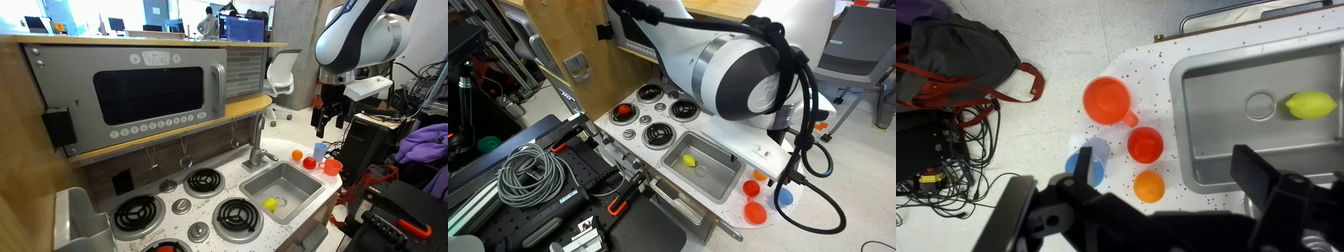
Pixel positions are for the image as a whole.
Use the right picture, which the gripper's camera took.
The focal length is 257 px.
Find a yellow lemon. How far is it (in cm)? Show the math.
Location: (1311, 105)
Endpoints: (1311, 91), (1311, 119)
Size in pixels = 119 - 91 = 28 px
Real size ~ 3.6 cm
Depth = focal length * real size / size in pixels = 257 * 3.6 / 28 = 33.0 cm
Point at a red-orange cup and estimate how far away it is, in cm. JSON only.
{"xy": [1107, 100], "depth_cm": 33.6}
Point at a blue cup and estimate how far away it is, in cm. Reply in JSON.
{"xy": [1102, 153], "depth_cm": 32.4}
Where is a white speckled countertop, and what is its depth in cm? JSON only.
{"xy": [1155, 72], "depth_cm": 32.1}
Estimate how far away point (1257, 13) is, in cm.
39.1
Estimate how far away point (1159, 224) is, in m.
0.079
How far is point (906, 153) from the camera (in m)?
0.828
